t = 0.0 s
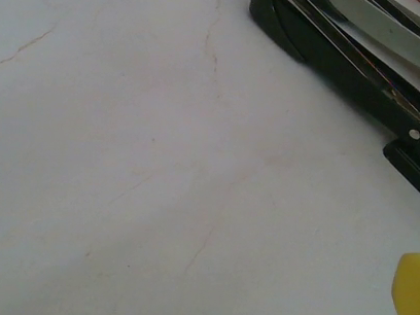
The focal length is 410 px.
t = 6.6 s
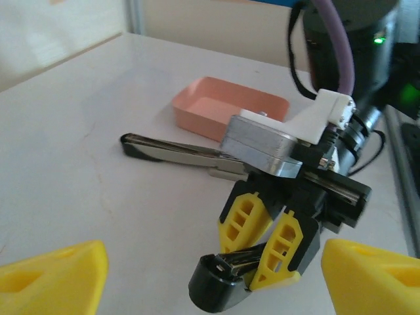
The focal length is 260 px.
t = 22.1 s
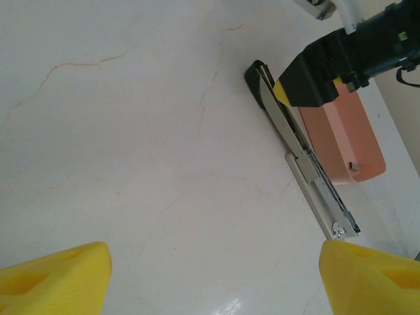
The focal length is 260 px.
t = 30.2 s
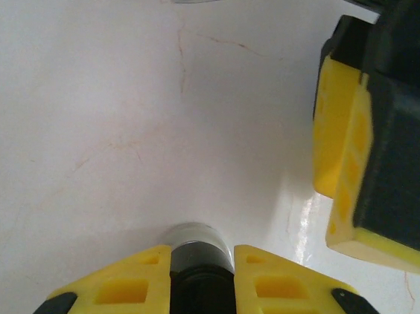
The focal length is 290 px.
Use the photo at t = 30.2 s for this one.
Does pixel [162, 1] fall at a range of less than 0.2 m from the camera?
yes
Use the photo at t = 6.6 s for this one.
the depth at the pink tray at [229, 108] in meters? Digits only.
0.497
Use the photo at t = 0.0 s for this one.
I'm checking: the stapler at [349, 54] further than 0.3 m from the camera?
no
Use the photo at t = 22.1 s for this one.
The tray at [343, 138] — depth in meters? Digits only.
0.473
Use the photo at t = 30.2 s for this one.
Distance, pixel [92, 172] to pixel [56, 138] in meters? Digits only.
0.024
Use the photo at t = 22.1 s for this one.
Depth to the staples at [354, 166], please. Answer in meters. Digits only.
0.462
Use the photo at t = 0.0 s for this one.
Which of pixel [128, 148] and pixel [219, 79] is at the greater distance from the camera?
pixel [219, 79]
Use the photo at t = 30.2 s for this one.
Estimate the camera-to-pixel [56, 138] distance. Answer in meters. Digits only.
0.139
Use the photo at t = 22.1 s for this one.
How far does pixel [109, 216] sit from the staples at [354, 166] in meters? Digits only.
0.420
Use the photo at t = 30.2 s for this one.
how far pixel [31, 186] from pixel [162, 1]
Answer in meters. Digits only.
0.118
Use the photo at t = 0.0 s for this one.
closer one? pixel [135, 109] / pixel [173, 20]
pixel [135, 109]
